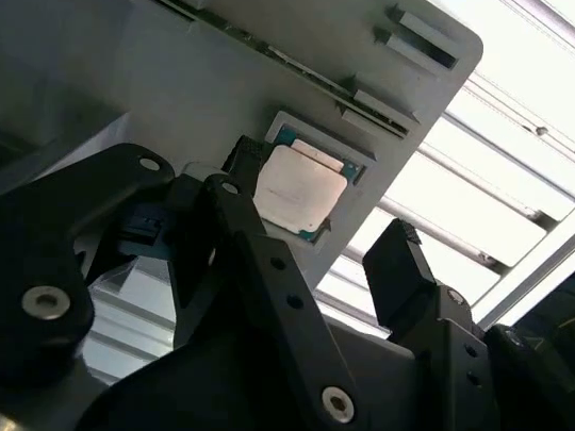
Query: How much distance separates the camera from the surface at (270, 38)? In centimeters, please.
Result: 20.0
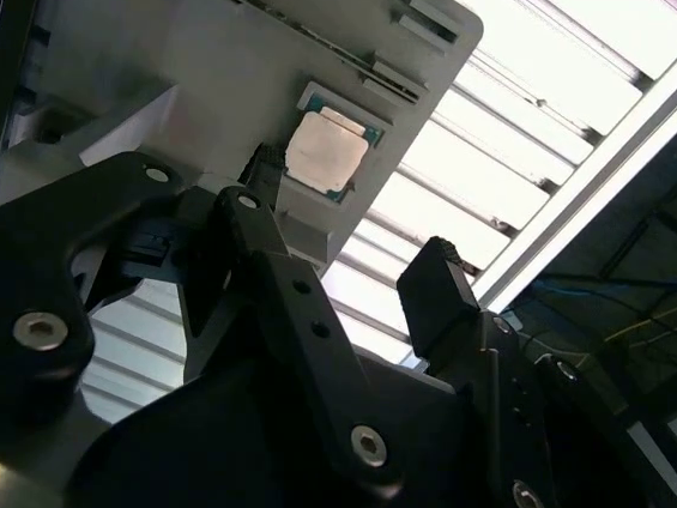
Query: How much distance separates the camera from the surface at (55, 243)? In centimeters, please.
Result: 7.5
